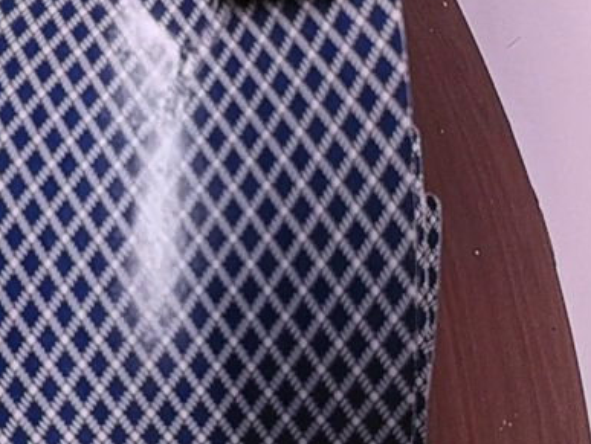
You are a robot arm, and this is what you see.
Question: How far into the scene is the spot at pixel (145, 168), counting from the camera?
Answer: Its depth is about 2.3 in.

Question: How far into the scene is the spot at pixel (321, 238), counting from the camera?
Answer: Its depth is about 2.4 in.

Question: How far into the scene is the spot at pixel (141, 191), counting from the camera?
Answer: Its depth is about 2.3 in.

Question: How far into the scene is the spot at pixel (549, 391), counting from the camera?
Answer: Its depth is about 16.3 in.

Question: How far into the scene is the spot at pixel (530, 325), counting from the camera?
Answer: Its depth is about 16.7 in.

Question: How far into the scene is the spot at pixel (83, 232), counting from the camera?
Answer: Its depth is about 2.3 in.

